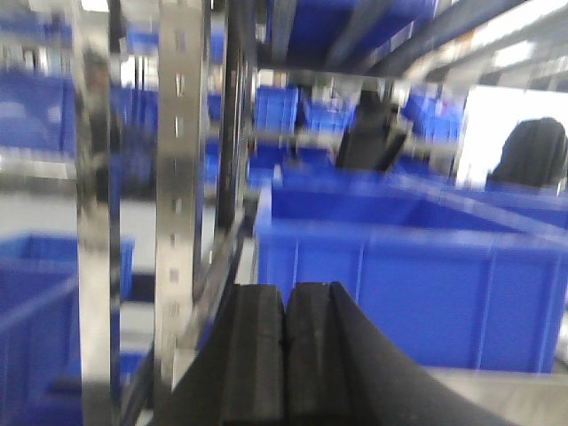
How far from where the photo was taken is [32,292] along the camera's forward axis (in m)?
0.881

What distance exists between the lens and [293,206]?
91.5 centimetres

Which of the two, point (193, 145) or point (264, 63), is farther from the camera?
point (264, 63)

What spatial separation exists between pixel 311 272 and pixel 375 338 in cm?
37.3

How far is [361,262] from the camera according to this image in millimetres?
453

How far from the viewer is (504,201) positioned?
2.875 feet

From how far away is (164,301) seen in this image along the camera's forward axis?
0.574m

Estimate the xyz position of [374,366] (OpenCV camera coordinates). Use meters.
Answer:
(0.016, 0.028, 0.075)

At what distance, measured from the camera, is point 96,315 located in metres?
0.545

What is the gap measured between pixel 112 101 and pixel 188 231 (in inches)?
6.93

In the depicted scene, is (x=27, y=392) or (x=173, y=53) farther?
(x=27, y=392)

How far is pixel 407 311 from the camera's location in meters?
0.467

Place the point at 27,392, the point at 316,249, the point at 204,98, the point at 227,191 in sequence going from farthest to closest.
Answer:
1. the point at 227,191
2. the point at 27,392
3. the point at 204,98
4. the point at 316,249

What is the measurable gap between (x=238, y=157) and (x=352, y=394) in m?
1.049

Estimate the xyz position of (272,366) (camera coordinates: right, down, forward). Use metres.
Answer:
(-0.002, 0.030, 0.078)

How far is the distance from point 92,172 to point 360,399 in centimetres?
48.8

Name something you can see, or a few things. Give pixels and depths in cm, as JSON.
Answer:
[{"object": "perforated steel post", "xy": [181, 177], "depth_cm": 53.2}]

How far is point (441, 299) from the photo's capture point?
46.5 cm
